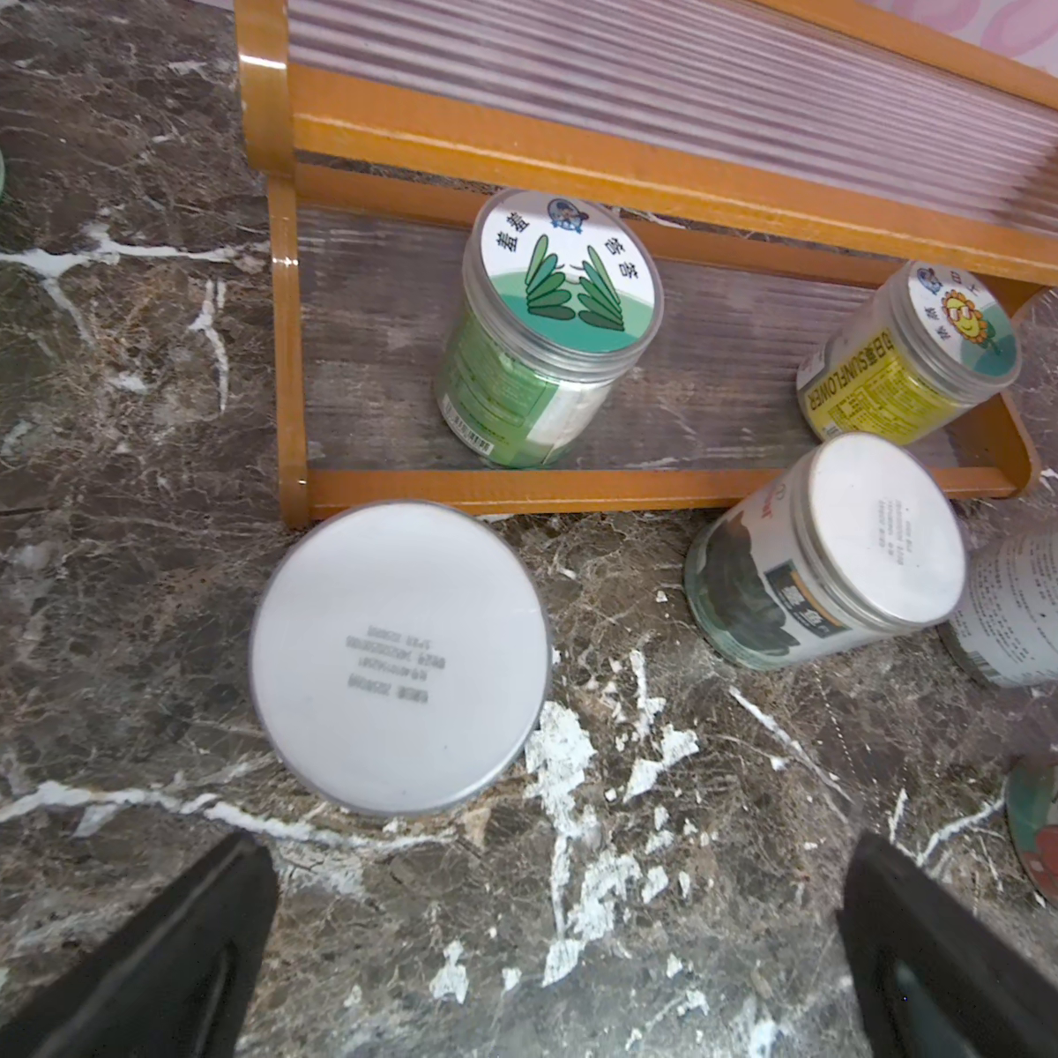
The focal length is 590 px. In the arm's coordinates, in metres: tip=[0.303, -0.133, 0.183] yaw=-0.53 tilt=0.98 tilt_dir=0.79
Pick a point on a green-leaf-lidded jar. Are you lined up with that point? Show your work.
Green-leaf-lidded jar: at (564, 275)
Spot straight below the gripper: (410, 851)
Offset right in the image ~ 0.025 m
Offset up in the image ~ 0.190 m
Image right, in the arm's axes = (cos(yaw), sin(yaw)) = (cos(-0.53), sin(-0.53)) = (0.863, -0.506)
Image up, in the arm's axes = (-sin(yaw), cos(yaw)) = (0.506, 0.863)
Move = offset right * image right + offset up * image up = 0.025 * (0.863, -0.506) + 0.190 * (0.506, 0.863) = (0.118, 0.151) m
Goal = tip + move = (0.303, -0.133) + (0.118, 0.151) = (0.421, 0.018) m
Distance to move = sqrt(0.118**2 + 0.151**2) = 0.192 m
Lined up (within 0.02 m)? 0.192 >= 0.02, so no
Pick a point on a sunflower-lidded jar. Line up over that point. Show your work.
Sunflower-lidded jar: at (958, 315)
Spot straight below the gripper: (410, 851)
Offset right in the image ~ 0.252 m
Offset up in the image ~ 0.240 m
Image right, in the arm's axes = (cos(yaw), sin(yaw)) = (cos(-0.53), sin(-0.53)) = (0.863, -0.506)
Image up, in the arm's axes = (-sin(yaw), cos(yaw)) = (0.506, 0.863)
Move = offset right * image right + offset up * image up = 0.252 * (0.863, -0.506) + 0.240 * (0.506, 0.863) = (0.339, 0.080) m
Goal = tip + move = (0.303, -0.133) + (0.339, 0.080) = (0.642, -0.053) m
Distance to move = sqrt(0.339**2 + 0.080**2) = 0.348 m
Already lined up (within 0.02 m)? 0.348 >= 0.02, so no
